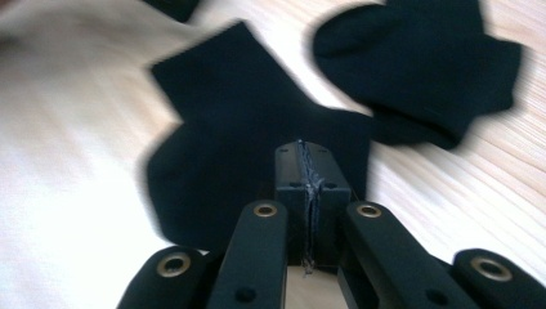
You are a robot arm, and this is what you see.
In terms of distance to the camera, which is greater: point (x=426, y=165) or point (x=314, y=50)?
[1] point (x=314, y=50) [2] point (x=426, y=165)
[1]
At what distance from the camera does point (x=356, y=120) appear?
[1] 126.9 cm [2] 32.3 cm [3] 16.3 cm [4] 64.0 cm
[3]
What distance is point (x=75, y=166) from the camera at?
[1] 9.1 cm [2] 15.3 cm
[2]
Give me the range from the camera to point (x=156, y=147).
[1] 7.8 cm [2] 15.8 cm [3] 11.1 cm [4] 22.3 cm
[2]
